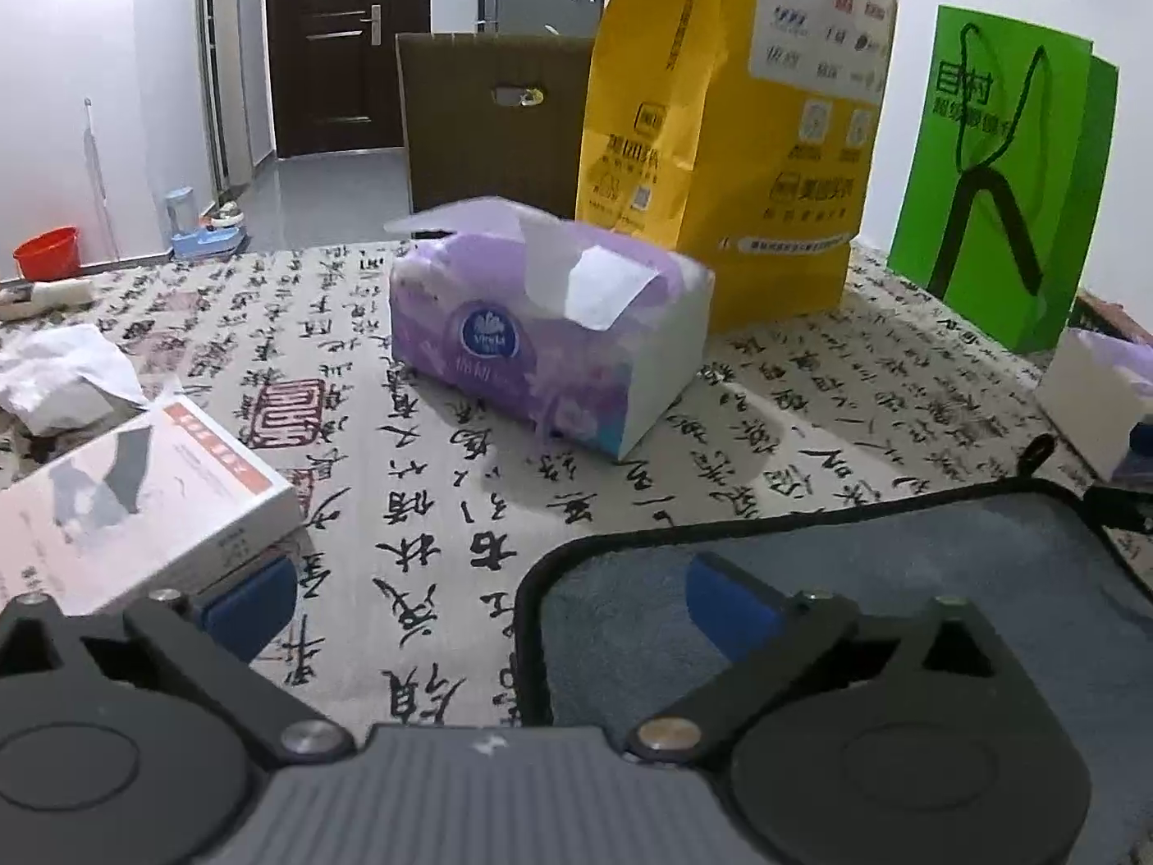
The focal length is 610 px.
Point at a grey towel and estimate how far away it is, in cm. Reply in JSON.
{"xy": [907, 583], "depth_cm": 17.7}
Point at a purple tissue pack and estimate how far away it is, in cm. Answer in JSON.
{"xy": [545, 336], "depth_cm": 24.0}
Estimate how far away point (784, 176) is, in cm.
28.0
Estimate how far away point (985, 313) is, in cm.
38.1
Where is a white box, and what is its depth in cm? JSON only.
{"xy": [118, 508], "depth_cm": 19.3}
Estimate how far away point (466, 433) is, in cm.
27.2
